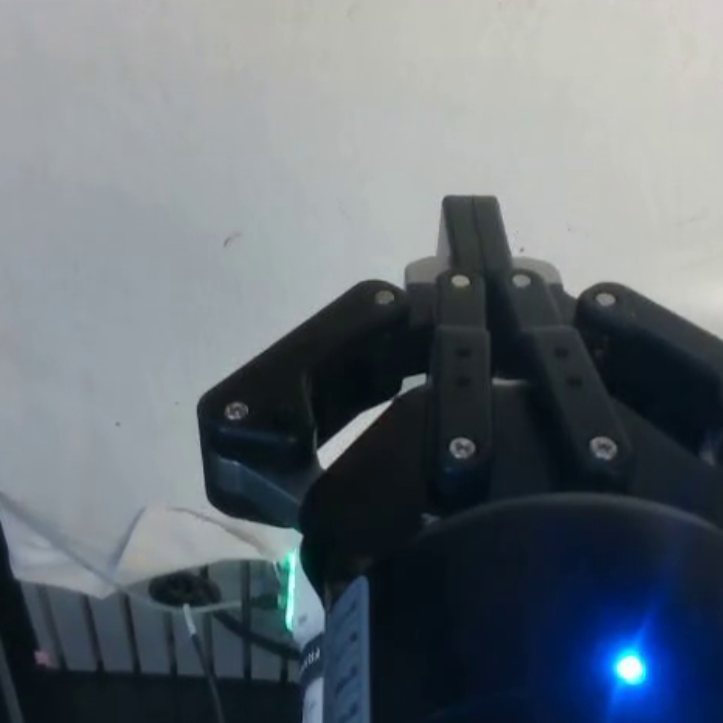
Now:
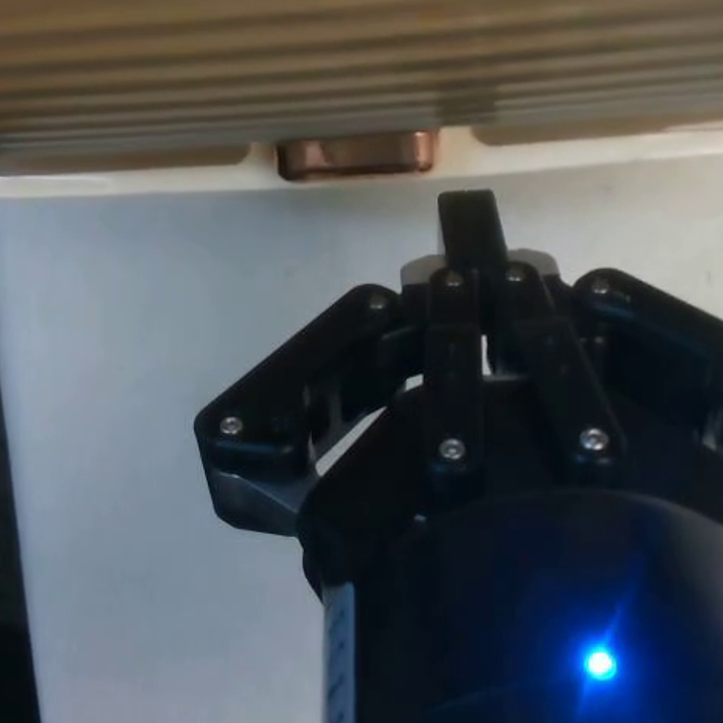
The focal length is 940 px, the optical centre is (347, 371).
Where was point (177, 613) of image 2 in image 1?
out of view
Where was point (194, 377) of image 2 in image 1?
out of view
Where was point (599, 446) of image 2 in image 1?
moved
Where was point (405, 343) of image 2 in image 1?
moved
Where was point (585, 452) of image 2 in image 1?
moved
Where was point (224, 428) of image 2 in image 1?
moved
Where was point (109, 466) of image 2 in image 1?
out of view
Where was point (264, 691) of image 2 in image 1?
[87, 158]
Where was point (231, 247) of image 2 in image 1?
out of view
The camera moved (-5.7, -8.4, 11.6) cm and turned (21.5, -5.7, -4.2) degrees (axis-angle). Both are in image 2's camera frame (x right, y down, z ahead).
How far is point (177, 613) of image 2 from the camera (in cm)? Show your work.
Match in image 1: out of view, so can't triangulate
Depth by eye ≈ 50.2 cm
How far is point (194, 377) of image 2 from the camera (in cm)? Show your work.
Match in image 1: out of view, so can't triangulate
Depth by eye ≈ 44.8 cm
